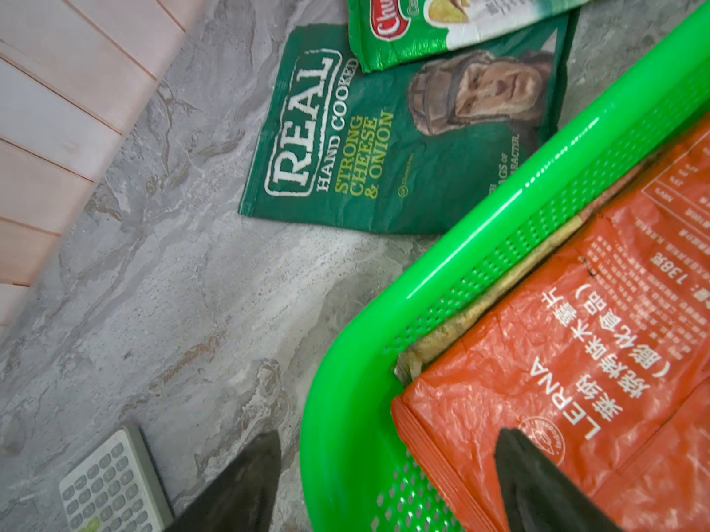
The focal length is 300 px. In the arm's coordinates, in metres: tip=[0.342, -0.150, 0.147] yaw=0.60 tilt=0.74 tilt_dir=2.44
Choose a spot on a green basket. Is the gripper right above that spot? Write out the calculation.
Green basket: at (367, 488)
Going straight down, the gripper lands at: (419, 401)
Gap right in the picture ≈ -0.023 m
Gap up in the picture ≈ -0.035 m
Picture right, in the arm's axes = (cos(yaw), sin(yaw)) = (cos(0.60), sin(0.60)) = (0.825, 0.565)
Picture up, in the arm's axes = (-sin(yaw), cos(yaw)) = (-0.565, 0.825)
Move = gap right × picture right + gap up × picture up = -0.023 × (0.825, 0.565) + (-0.035) × (-0.565, 0.825) = (0.001, -0.042) m
Goal = tip + move = (0.342, -0.150) + (0.001, -0.042) = (0.343, -0.192) m
Length of the move = √(0.001² + (-0.042)²) = 0.042 m
Lined up (within 0.02 m)? 0.042 ≥ 0.02, so no
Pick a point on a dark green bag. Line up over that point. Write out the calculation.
Dark green bag: at (385, 152)
Going straight down, the gripper lands at: (419, 401)
Gap right in the picture ≈ -0.029 m
Gap up in the picture ≈ 0.175 m
Picture right, in the arm's axes = (cos(yaw), sin(yaw)) = (cos(0.60), sin(0.60)) = (0.825, 0.565)
Picture up, in the arm's axes = (-sin(yaw), cos(yaw)) = (-0.565, 0.825)
Move = gap right × picture right + gap up × picture up = -0.029 × (0.825, 0.565) + 0.175 × (-0.565, 0.825) = (-0.123, 0.128) m
Goal = tip + move = (0.342, -0.150) + (-0.123, 0.128) = (0.219, -0.022) m
Length of the move = √((-0.123)² + 0.128²) = 0.178 m
Lined up before moving (within 0.02 m)? 0.178 ≥ 0.02, so no
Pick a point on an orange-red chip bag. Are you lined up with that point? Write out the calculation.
Orange-red chip bag: at (645, 357)
Going straight down, the gripper lands at: (419, 401)
Gap right in the picture ≈ 0.120 m
Gap up in the picture ≈ 0.022 m
Picture right, in the arm's axes = (cos(yaw), sin(yaw)) = (cos(0.60), sin(0.60)) = (0.825, 0.565)
Picture up, in the arm's axes = (-sin(yaw), cos(yaw)) = (-0.565, 0.825)
Move = gap right × picture right + gap up × picture up = 0.120 × (0.825, 0.565) + 0.022 × (-0.565, 0.825) = (0.087, 0.086) m
Goal = tip + move = (0.342, -0.150) + (0.087, 0.086) = (0.429, -0.064) m
Length of the move = √(0.087² + 0.086²) = 0.122 m
Lined up (within 0.02 m)? 0.122 ≥ 0.02, so no
